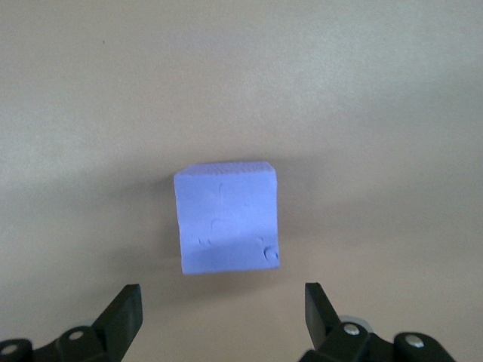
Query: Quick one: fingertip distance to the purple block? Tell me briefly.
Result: Something like 50 mm.
